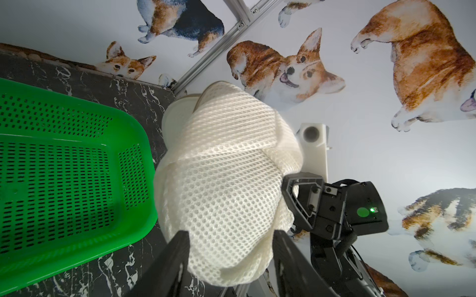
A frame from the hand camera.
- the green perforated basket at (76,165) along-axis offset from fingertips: 23.4 centimeters
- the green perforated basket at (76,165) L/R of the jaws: left
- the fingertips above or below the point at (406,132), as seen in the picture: below
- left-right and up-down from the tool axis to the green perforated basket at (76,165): left: 33.0 centimeters, down: 10.7 centimeters
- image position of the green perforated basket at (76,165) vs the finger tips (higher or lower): higher
